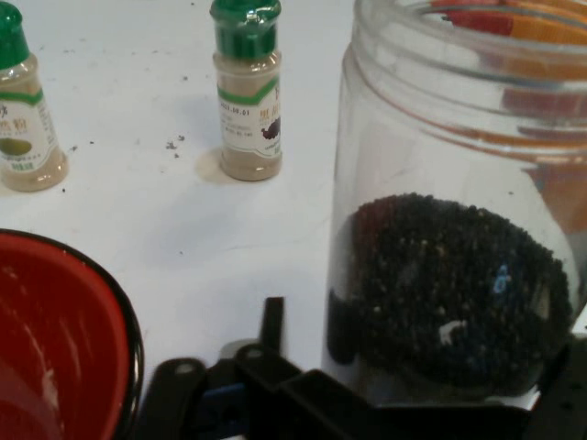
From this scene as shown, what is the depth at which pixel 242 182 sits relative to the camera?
0.346 m

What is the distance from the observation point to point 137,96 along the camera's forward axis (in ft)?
1.392

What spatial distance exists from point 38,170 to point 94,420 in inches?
7.65

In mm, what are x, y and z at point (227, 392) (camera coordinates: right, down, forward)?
(-15, 38, 121)

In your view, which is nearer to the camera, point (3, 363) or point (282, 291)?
point (3, 363)

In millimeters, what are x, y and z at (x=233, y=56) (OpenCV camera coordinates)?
(-32, -86, 293)

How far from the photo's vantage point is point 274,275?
28.9cm

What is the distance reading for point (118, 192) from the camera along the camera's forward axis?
13.35 inches

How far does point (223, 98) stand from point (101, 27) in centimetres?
26.7

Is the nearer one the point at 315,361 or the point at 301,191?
the point at 315,361

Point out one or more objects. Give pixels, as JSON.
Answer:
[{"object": "jar", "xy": [458, 276]}]

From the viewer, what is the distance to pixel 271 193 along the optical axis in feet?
1.110

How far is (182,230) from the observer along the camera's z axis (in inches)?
12.36

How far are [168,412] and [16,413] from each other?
151 mm

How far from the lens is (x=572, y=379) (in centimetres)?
11.5

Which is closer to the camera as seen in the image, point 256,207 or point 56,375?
point 56,375

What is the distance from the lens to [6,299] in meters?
0.226
